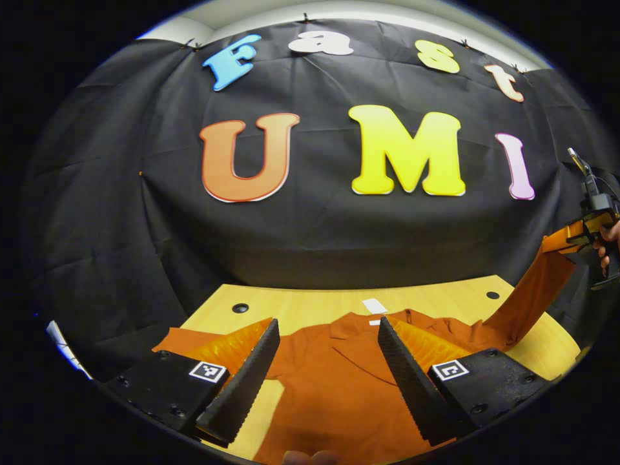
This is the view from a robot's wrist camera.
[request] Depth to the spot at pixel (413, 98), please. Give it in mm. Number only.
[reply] 443
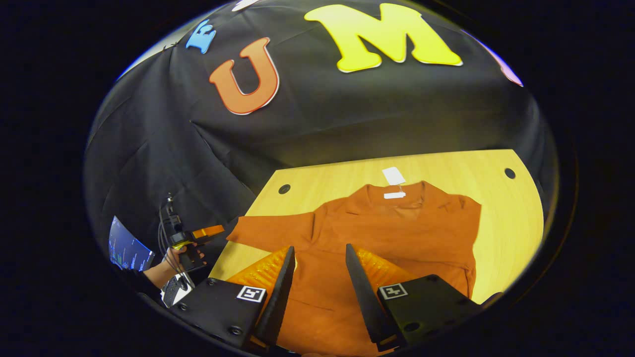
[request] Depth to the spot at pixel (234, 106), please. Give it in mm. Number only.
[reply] 462
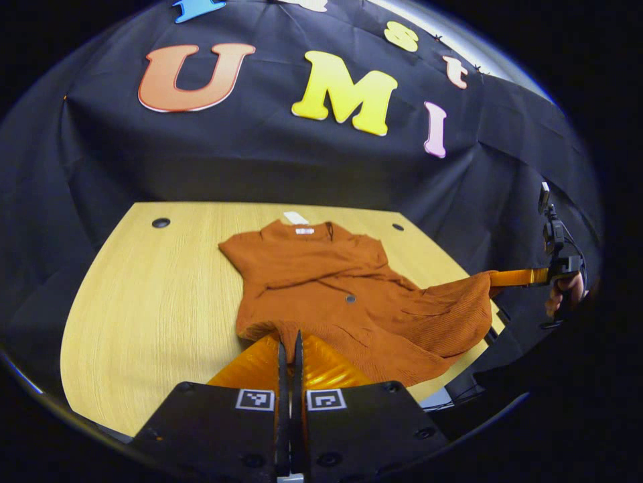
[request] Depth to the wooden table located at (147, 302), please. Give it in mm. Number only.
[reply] 254
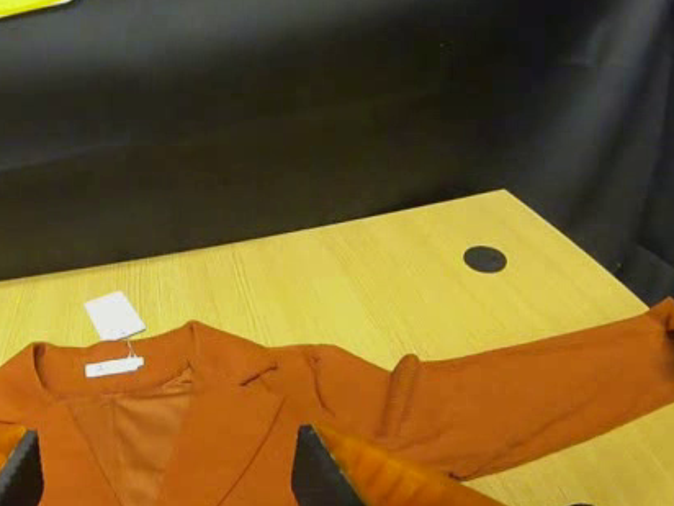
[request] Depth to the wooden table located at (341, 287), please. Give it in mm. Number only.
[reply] 560
